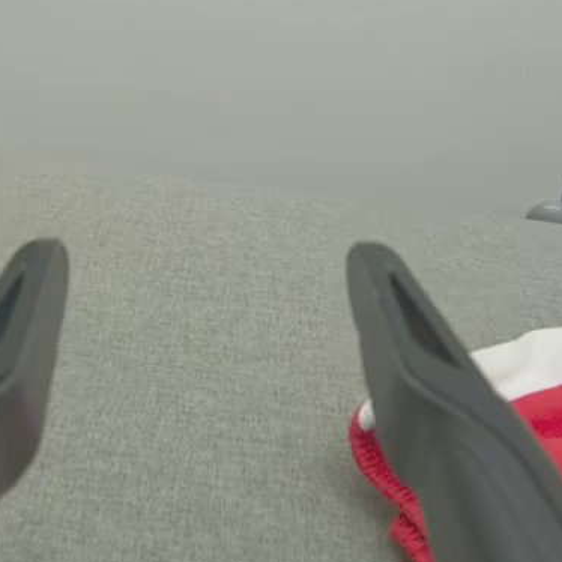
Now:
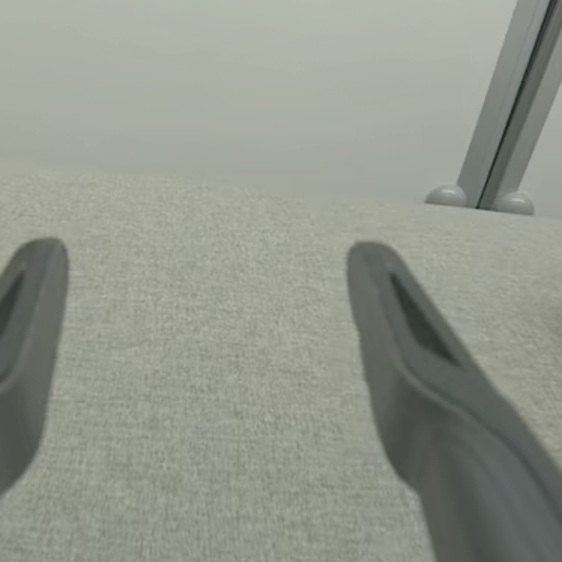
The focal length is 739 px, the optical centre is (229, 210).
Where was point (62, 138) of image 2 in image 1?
[158, 145]
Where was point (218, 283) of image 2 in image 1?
[340, 298]
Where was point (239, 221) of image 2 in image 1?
[355, 234]
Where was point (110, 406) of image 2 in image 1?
[242, 420]
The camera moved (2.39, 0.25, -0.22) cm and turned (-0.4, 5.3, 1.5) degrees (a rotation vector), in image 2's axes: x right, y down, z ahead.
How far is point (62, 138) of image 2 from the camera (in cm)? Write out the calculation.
Same point in image 1: (158, 145)
Lens distortion: small
Corrected for the turn = (158, 145) rotated by (0.4, -5.3, -1.5) degrees = (86, 142)
Disparity in x = 86 − 62 = 24 px
Pixels from centre = 86 − 229 = -143 px
Depth = (focal length × move right − pixels from centre × move ahead) ÷ disparity = (739 × 2.39 − (-143) × (-0.22)) ÷ 24 = (1766.21 − 31.46) ÷ 24 = 1734.75 ÷ 24 = 72.3 cm
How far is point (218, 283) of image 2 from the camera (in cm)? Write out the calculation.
Same point in image 1: (340, 298)
Lens distortion: small
Corrected for the turn = (340, 298) rotated by (0.4, -5.3, -1.5) degrees = (273, 290)
Disparity in x = 273 − 218 = 55 px
Pixels from centre = 273 − 229 = 44 px
Depth = (focal length × move right − pixels from centre × move ahead) ÷ disparity = (739 × 2.39 − 44 × (-0.22)) ÷ 55 = (1766.21 − (-9.68)) ÷ 55 = 1775.89 ÷ 55 = 32.3 cm
